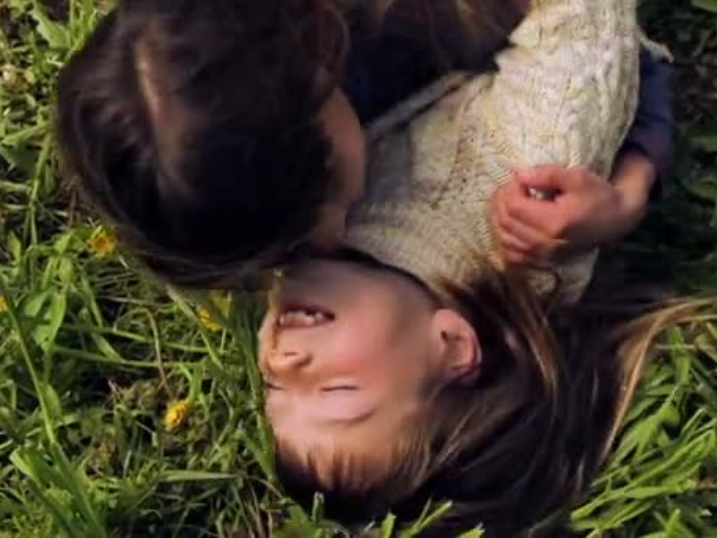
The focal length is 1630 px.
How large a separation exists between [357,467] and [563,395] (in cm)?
31

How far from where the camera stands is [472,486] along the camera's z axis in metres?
1.94

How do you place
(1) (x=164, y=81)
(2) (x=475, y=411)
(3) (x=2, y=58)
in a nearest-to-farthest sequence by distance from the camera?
(1) (x=164, y=81) < (2) (x=475, y=411) < (3) (x=2, y=58)

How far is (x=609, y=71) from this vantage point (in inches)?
74.1

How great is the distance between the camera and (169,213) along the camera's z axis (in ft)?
5.44

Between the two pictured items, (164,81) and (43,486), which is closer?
(164,81)

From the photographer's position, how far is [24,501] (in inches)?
79.9

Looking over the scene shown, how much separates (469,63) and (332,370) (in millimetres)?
397

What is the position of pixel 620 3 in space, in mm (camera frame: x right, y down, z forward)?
(310, -313, 1932)

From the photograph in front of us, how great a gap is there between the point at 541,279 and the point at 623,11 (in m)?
0.33

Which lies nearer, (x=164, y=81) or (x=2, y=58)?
(x=164, y=81)

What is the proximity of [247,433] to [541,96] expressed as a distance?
0.57m

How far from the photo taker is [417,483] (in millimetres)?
1884

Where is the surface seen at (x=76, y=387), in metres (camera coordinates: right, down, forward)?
(-0.37, 0.16, 2.13)

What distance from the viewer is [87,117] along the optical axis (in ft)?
5.46

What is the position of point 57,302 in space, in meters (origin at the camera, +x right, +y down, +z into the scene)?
(-0.39, 0.04, 2.13)

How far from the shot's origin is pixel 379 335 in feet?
6.01

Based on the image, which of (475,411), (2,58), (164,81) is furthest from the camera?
(2,58)

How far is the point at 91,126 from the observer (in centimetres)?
166

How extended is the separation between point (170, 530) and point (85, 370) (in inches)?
10.0

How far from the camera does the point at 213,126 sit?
5.22 feet

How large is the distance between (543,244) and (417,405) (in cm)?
23

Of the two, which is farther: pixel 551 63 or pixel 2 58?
pixel 2 58
